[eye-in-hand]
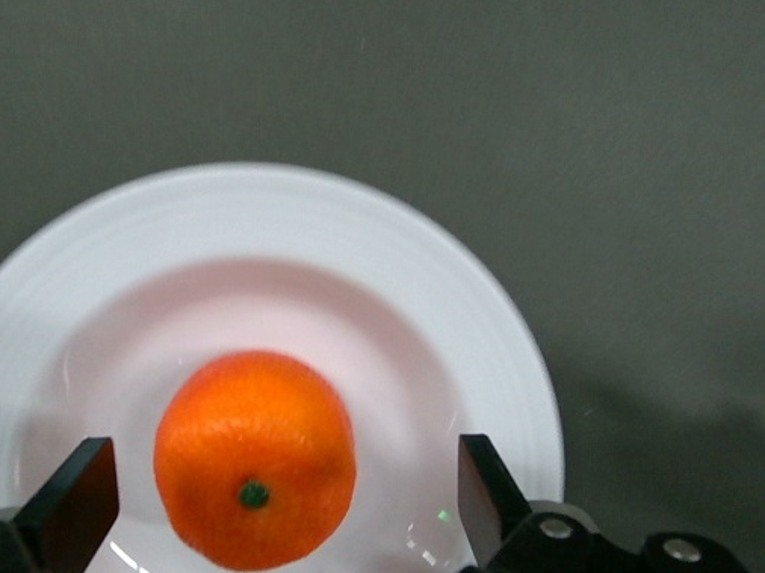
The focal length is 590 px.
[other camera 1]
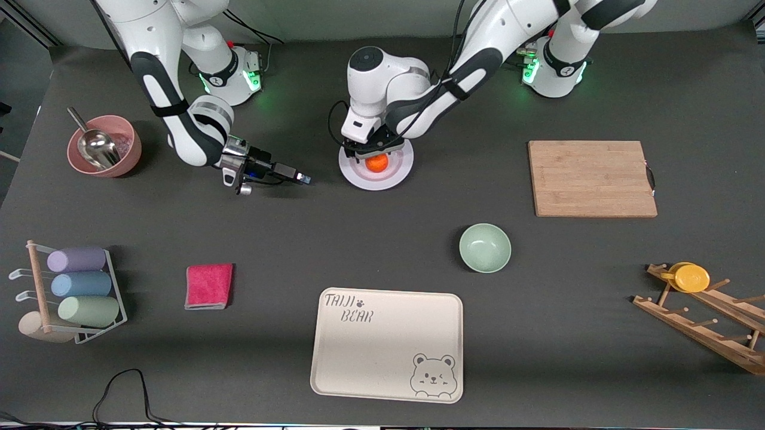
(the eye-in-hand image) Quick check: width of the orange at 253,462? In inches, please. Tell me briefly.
Best guess: 2.5 in.
